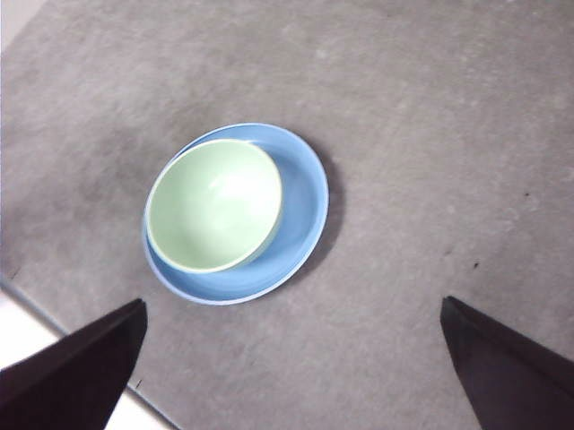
For reaching the bowl located at column 212, row 215, does the plate located at column 249, row 281 go up or down in the picture?
up
Which direction, right or left, takes the gripper farther from the plate located at column 249, row 281?
right
Does the bowl located at column 212, row 215 have to be shifted right or left in the frame to come in line with the gripper?
right
Would the fingertips end up short of the bowl located at column 212, row 215 if the gripper moved forward exactly 40 centimetres? (Y/N)
N
